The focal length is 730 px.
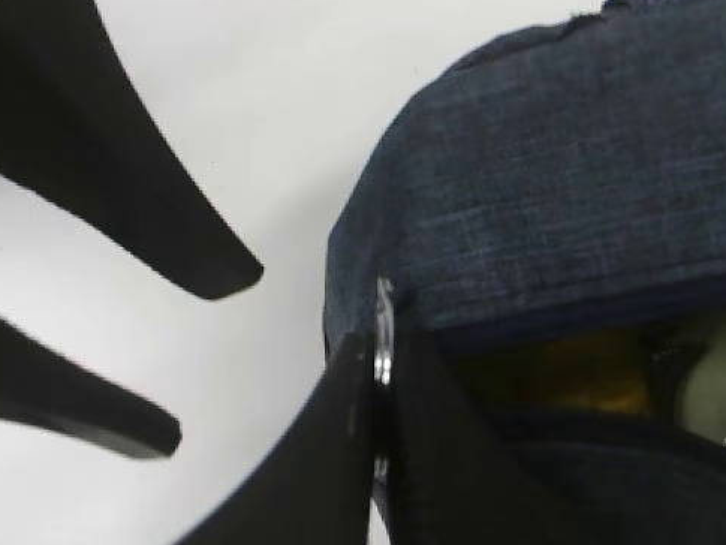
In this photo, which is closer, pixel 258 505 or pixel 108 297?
pixel 258 505

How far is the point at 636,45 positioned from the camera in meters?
0.14

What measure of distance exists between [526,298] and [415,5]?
346 mm

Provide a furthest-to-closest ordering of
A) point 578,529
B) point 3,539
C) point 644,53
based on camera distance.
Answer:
point 3,539 → point 644,53 → point 578,529

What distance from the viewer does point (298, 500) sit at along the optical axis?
7.5 centimetres

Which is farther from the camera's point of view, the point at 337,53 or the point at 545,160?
the point at 337,53

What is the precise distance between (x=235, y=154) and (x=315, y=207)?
0.06 metres

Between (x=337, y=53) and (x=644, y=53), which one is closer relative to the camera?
(x=644, y=53)

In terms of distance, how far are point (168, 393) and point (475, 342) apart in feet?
0.69

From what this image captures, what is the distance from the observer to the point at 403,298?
0.495ft

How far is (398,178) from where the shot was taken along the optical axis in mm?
154

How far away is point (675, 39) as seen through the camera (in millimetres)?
135

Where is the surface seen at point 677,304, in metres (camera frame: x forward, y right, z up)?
(0.136, 0.059, -0.006)

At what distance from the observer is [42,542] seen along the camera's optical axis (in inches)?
11.60

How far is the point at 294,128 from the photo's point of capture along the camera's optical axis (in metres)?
0.40

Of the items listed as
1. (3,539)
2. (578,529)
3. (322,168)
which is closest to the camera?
(578,529)

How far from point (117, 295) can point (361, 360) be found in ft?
0.89

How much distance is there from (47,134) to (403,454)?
11.9 cm

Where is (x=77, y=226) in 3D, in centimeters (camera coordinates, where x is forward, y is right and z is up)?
(37.7, -14.4, 2.3)

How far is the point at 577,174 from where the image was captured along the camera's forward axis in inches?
5.55

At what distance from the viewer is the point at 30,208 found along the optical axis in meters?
0.39

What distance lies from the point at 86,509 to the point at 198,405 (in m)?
0.06

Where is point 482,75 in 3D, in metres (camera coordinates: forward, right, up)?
(0.148, 0.025, 0.040)
